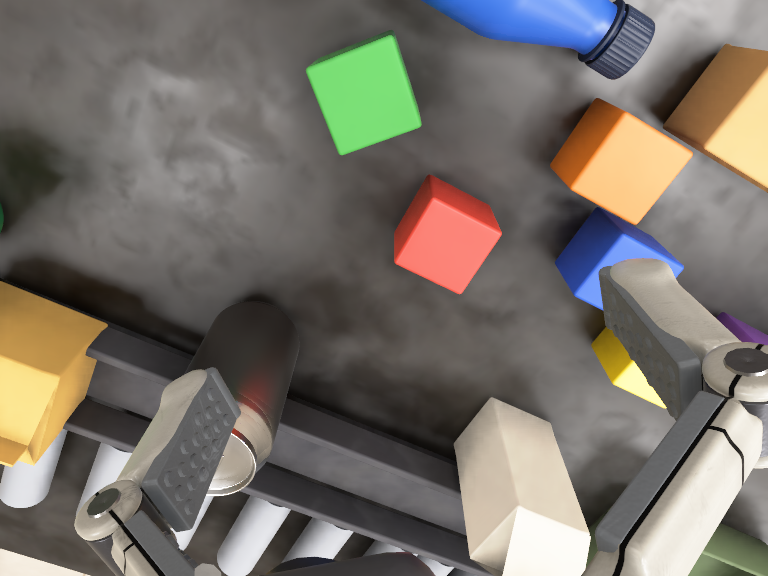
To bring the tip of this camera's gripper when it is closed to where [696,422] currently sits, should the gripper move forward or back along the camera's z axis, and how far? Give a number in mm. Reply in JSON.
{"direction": "back", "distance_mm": 53}

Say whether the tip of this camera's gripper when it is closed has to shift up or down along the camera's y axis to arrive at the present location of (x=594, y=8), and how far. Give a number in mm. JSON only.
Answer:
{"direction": "up", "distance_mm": 138}

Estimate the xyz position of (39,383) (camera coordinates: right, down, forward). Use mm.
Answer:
(-193, 54, 299)

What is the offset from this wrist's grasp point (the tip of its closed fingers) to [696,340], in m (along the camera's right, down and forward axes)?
(0.047, -0.005, -0.041)

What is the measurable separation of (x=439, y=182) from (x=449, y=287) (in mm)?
61

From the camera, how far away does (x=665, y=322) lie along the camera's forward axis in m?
0.09

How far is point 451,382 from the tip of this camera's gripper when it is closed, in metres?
0.27

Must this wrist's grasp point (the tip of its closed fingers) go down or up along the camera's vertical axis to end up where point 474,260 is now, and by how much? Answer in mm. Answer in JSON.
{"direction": "up", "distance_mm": 28}

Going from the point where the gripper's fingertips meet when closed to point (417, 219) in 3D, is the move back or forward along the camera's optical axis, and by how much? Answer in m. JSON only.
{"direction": "forward", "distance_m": 0.158}

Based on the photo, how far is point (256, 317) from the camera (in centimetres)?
33.1

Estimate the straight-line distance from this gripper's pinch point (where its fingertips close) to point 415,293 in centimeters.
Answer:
22.7

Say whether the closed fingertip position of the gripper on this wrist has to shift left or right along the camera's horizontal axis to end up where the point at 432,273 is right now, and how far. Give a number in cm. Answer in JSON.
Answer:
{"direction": "right", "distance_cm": 2.2}

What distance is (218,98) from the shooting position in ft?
0.98

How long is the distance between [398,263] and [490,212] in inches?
2.48

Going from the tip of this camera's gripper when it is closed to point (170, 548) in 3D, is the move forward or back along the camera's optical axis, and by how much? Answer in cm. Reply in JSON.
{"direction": "back", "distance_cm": 4.3}

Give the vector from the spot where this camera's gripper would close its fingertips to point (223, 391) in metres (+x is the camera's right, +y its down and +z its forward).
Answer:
(-0.045, 0.012, 0.003)

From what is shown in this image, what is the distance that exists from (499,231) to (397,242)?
0.06 meters

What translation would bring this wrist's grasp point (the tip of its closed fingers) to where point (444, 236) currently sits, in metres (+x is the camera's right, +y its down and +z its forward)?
(0.028, -0.041, 0.159)

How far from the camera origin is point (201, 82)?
0.29 metres

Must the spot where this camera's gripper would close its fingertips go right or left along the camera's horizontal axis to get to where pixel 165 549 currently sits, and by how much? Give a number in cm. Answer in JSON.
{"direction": "left", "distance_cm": 4.0}
